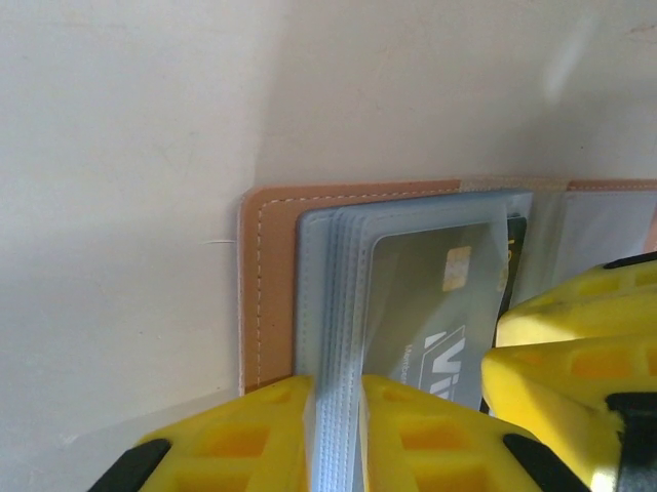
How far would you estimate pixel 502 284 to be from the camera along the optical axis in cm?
11.3

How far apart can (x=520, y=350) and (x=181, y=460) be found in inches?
3.02

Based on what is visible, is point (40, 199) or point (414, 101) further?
point (414, 101)

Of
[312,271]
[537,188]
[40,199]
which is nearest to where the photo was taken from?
[40,199]

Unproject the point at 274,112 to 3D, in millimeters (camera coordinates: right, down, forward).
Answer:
(-10, -26, 78)

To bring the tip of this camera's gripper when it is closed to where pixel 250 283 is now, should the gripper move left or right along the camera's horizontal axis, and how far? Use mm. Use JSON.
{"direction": "left", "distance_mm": 17}

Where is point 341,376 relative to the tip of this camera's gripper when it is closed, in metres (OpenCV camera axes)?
(0.001, -0.005, -0.001)

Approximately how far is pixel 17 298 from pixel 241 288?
3.7 centimetres

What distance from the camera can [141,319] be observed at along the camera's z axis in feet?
0.25

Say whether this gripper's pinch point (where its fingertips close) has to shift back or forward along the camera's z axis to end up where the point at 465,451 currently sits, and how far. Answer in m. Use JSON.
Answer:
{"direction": "back", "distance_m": 0.033}

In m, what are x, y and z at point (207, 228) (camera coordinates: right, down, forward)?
(-0.023, -0.003, 0.078)

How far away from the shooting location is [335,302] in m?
0.09

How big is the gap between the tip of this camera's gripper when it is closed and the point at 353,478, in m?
0.03

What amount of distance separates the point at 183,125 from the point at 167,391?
0.05m

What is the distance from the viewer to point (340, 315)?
0.287 ft

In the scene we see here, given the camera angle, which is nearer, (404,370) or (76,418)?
(76,418)

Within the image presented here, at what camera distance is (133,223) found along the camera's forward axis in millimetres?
71

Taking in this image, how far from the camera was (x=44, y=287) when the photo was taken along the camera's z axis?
2.65 inches

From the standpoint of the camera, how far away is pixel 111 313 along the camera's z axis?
7.4 cm

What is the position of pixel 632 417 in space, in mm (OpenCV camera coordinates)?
(50, 28, 66)

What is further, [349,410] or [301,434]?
[349,410]

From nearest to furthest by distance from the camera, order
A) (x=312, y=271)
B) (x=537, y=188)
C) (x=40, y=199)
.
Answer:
(x=40, y=199) → (x=312, y=271) → (x=537, y=188)

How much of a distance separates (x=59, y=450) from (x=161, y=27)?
0.08 m

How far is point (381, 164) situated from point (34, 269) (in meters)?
0.07

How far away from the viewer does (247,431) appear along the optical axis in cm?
7.1

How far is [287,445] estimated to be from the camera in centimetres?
6.2

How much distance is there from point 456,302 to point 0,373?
9.6 cm
